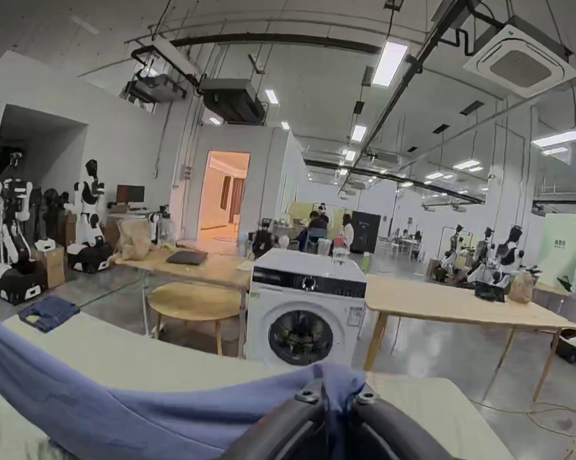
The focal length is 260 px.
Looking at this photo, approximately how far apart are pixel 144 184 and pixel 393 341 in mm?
5974

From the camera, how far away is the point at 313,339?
1.302m

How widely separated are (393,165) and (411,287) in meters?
7.058

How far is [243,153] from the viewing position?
6247 millimetres

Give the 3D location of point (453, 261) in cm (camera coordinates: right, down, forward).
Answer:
(393.5, 66.9, 526.0)

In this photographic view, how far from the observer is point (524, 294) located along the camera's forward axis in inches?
57.14

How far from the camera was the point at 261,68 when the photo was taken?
6.608 m

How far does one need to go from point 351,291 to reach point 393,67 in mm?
3401

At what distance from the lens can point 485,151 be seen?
5.691m

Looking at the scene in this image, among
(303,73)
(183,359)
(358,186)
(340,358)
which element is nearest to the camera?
(183,359)

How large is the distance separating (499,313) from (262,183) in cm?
564.1

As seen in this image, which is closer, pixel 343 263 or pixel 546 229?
pixel 343 263

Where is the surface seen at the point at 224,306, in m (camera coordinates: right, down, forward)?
(-0.445, 0.509, 1.698)

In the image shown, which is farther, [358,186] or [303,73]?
[358,186]

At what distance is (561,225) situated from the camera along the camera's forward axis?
108.01 inches

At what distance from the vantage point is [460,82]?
477.7 centimetres

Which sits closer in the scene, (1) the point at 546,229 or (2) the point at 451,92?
(1) the point at 546,229

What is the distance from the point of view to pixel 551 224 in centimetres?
299.8

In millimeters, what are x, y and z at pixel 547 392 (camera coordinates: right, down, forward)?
(2228, 1362, 1115)

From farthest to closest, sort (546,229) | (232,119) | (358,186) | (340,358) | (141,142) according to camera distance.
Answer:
1. (358,186)
2. (232,119)
3. (141,142)
4. (546,229)
5. (340,358)

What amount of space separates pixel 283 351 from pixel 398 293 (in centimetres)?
76.6

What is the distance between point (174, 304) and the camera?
63.25 inches

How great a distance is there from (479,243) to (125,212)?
698.1 cm
